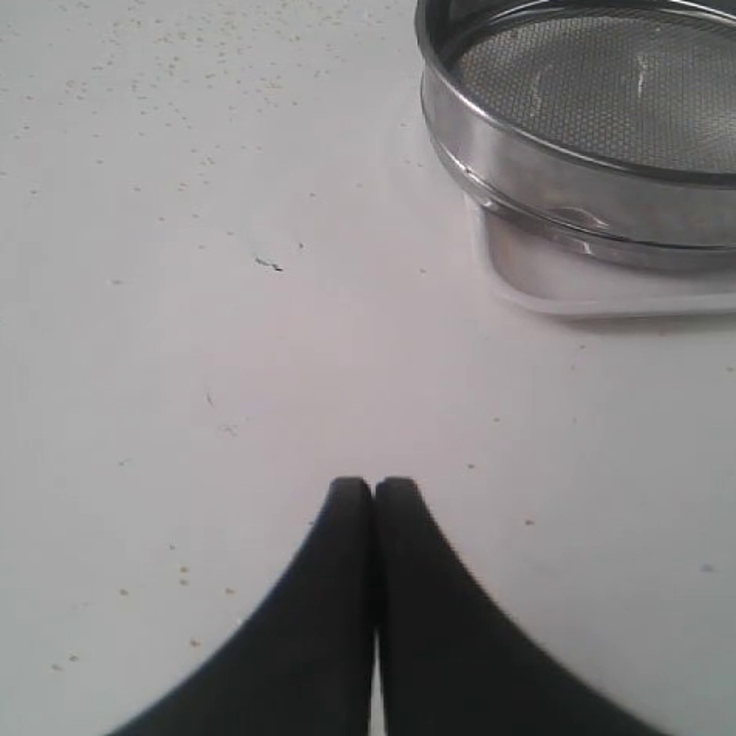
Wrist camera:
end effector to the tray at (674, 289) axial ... 18.5 centimeters
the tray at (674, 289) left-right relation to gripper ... Right
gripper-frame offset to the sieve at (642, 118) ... 12.5 centimeters to the right, 4.0 centimeters up, 25.7 centimeters forward
